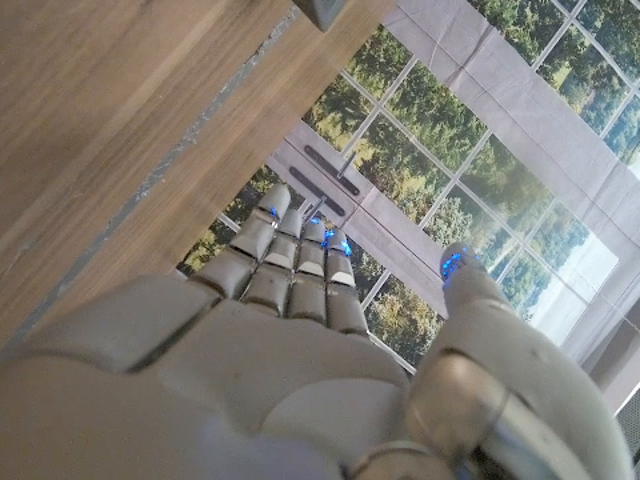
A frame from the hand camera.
How far does the point at (206, 199) lie from the point of view of this shot? Tell me briefly. Close to 437 millimetres.
How far back from the lens is the point at (588, 294)? Tell me briefly. Depth: 565 millimetres.
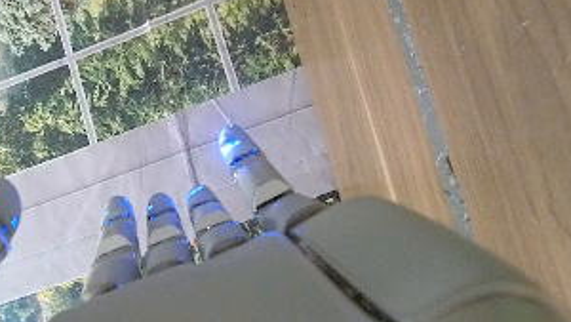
How far does the point at (206, 20) lie from the point of view of this shot? Tell me briefly. Close to 550 millimetres.
How far back from the lens is the point at (440, 80)? Tell me briefly. Depth: 283 millimetres.
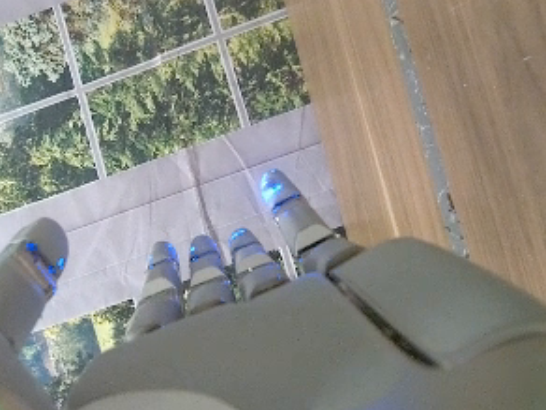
How far does the point at (431, 178) lie from the point of view of this shot? Tell me briefly. Close to 298 millimetres.
How far back from the lens is the point at (520, 210)? Tell me briefly. Depth: 222 millimetres.
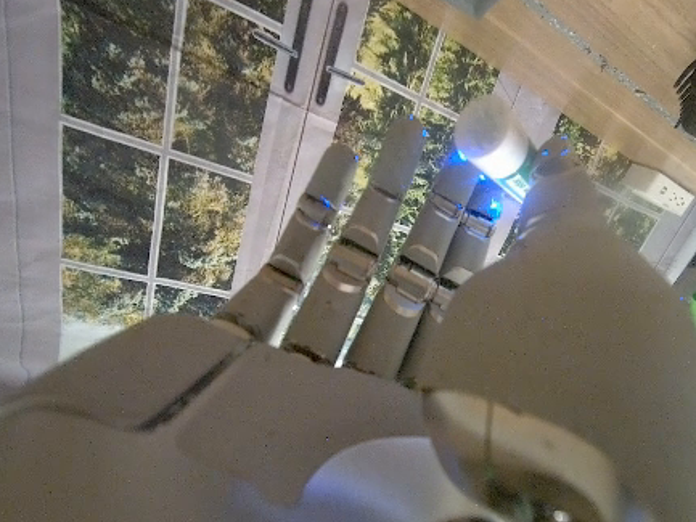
How far does the point at (114, 259) lie from the point of view of this shot? Tell me briefly. Close to 629 millimetres.
How far back from the lens is the point at (415, 269)? Tell me briefly. Depth: 121 millimetres.
